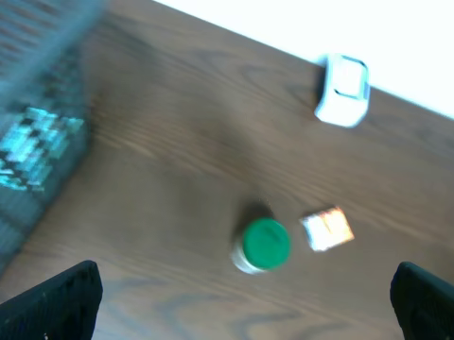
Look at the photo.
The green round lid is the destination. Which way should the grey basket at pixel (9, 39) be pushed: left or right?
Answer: right
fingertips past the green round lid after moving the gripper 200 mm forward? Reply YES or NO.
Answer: NO
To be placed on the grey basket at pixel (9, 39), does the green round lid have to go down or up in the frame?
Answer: up
